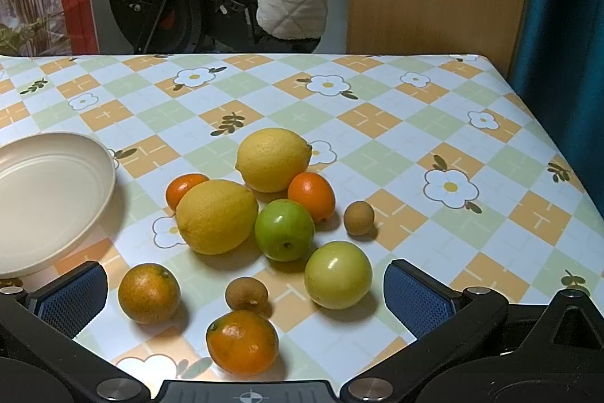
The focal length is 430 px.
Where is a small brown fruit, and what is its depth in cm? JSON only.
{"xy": [244, 292], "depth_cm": 28.5}
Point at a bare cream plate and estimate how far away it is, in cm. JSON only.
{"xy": [27, 203], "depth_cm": 39.2}
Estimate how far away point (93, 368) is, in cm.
6.2
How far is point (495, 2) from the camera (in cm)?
56.0
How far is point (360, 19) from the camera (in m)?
0.728
